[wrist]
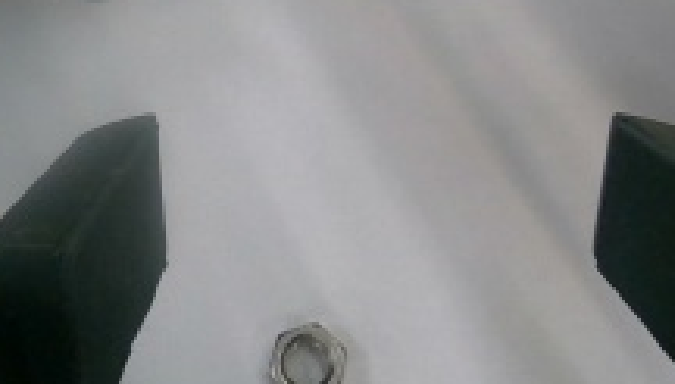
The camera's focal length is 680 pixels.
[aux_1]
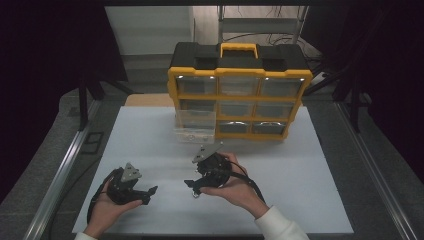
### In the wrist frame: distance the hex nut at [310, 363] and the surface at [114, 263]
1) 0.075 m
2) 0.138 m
2) 0.138 m

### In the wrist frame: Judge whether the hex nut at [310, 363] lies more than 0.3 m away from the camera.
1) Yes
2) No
2) No

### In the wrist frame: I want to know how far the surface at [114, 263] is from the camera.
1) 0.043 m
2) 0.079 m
2) 0.079 m

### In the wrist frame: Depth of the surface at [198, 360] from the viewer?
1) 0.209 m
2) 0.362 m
1) 0.209 m

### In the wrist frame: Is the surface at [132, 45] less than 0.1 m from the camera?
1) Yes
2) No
2) No

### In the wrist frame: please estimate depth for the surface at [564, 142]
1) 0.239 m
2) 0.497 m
1) 0.239 m

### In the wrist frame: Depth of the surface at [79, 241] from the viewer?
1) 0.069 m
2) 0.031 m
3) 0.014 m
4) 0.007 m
1) 0.069 m

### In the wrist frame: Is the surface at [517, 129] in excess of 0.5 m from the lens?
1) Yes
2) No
2) No

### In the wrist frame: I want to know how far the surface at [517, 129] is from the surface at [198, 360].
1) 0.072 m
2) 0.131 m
2) 0.131 m

